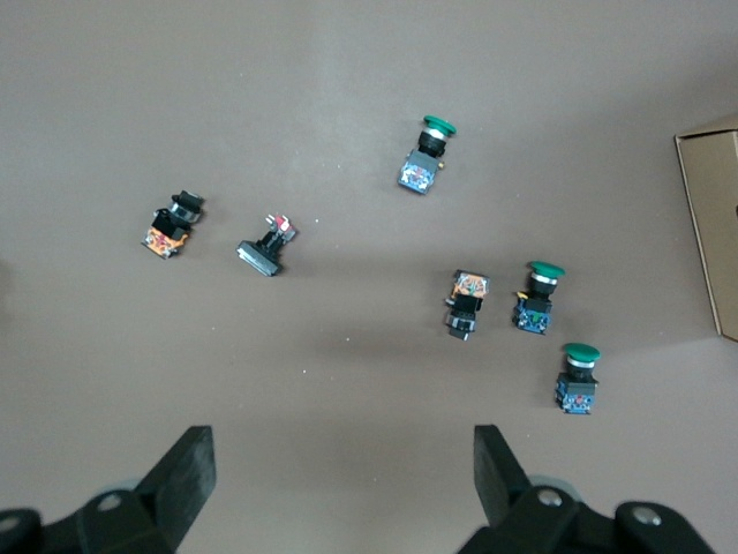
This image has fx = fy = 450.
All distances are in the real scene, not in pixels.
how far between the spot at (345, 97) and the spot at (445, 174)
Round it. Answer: about 6 inches
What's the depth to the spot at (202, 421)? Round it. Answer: about 22 inches
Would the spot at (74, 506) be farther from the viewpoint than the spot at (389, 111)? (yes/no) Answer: yes
